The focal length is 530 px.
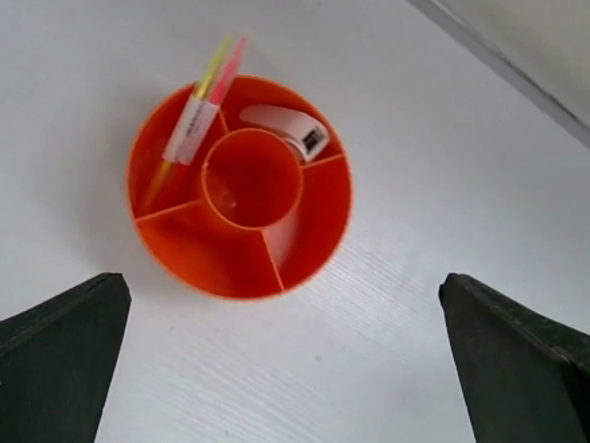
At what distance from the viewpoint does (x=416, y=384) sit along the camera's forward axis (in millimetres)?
464

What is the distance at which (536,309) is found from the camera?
508mm

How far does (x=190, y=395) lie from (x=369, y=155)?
0.253m

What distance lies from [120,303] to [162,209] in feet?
0.712

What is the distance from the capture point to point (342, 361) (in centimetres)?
44.6

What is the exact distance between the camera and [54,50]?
407 millimetres

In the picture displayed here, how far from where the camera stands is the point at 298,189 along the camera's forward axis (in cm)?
32.5

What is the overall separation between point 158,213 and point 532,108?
40.3 centimetres

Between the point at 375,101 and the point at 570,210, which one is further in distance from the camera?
the point at 570,210

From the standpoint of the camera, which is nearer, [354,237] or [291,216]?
[291,216]

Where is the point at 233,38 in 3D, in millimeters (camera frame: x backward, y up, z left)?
(-450, 155, 52)

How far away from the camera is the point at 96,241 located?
1.315 ft

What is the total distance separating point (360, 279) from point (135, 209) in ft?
0.696

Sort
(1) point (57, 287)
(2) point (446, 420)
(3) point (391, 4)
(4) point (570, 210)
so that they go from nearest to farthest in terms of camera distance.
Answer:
1. (1) point (57, 287)
2. (2) point (446, 420)
3. (3) point (391, 4)
4. (4) point (570, 210)

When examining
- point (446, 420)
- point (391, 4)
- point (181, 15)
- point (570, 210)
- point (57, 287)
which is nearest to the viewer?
point (57, 287)

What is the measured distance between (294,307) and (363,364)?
0.259 ft

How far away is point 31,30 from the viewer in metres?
0.404

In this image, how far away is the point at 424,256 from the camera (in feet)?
1.573

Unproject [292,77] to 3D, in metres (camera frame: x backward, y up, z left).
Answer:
(-0.461, 0.126, 0.002)

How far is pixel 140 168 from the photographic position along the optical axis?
334 millimetres

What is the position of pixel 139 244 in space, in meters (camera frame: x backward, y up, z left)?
(-0.409, -0.018, 0.120)

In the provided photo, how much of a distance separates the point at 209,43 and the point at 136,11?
0.062m

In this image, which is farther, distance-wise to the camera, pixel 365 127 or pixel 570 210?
pixel 570 210
